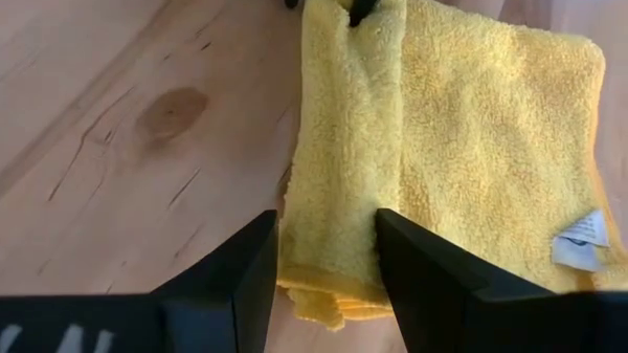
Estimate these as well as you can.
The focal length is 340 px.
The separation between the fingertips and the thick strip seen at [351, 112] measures 4 cm.
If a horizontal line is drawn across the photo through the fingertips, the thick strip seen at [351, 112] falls above it.
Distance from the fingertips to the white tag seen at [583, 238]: 13 cm.
